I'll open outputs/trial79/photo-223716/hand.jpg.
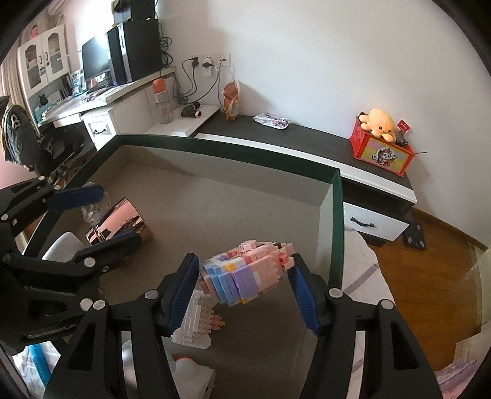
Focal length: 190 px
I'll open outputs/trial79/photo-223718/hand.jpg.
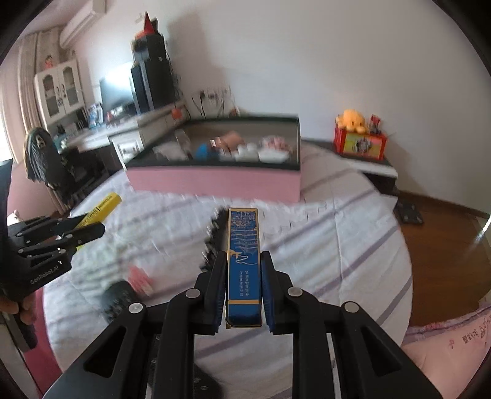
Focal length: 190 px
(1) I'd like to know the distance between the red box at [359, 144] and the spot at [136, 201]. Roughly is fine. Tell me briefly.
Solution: I'd say 1.17 m.
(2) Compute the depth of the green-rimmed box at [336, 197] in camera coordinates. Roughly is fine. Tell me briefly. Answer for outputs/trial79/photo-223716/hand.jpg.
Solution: About 0.15 m from the camera.
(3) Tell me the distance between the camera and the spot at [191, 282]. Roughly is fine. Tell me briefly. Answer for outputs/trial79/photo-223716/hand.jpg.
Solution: Roughly 0.09 m from the viewpoint.
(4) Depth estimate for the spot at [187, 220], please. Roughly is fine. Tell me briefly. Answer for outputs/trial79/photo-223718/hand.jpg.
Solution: About 0.23 m from the camera.
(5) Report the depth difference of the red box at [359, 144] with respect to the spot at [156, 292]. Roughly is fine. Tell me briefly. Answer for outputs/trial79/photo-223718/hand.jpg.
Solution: 0.78 m farther.
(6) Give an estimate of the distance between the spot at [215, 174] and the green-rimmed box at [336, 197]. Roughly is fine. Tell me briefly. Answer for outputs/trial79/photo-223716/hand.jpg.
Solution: Just about 0.13 m.
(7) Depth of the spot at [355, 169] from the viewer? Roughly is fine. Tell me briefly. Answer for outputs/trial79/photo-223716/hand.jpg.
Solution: 0.74 m or so.
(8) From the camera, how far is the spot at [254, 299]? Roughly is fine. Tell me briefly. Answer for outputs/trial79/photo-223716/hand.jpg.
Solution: About 0.14 m from the camera.
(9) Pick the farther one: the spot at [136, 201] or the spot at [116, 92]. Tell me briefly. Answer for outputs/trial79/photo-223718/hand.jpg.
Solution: The spot at [116, 92] is the farther one.
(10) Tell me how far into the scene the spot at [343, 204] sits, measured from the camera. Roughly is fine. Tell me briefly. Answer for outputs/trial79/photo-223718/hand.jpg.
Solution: 0.22 m from the camera.
